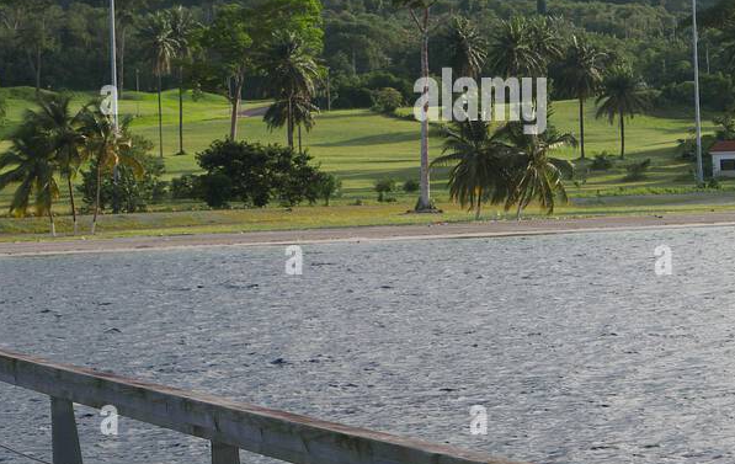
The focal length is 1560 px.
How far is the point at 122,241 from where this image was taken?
64.4 m

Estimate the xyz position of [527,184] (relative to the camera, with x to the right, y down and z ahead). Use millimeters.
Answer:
(7664, -2291, 74239)

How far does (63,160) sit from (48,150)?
75 centimetres

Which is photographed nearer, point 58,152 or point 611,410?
point 611,410

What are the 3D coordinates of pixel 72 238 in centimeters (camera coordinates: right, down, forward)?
(-1224, 23, 6583)

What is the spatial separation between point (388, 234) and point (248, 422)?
63.4m

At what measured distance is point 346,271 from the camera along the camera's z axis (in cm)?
6158

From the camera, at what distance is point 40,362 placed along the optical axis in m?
5.81

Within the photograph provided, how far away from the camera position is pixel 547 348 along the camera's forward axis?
121ft

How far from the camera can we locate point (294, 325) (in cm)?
4295

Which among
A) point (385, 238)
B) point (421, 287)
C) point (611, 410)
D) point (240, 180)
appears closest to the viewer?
point (611, 410)

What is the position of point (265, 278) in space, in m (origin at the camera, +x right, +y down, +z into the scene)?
(-3.83, 1.75, 59.27)

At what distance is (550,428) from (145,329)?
743 inches

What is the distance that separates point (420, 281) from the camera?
5631 cm

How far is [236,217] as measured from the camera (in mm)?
74627

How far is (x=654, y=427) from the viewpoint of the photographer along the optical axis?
25.5m

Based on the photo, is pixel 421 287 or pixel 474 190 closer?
pixel 421 287

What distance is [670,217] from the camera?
73262mm

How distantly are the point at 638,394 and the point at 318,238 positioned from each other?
39.0 metres

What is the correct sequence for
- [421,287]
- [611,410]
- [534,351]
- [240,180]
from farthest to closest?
1. [240,180]
2. [421,287]
3. [534,351]
4. [611,410]

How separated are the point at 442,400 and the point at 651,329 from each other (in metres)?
13.2

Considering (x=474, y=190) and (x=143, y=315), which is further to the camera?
(x=474, y=190)

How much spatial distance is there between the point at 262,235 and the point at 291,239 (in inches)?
91.7
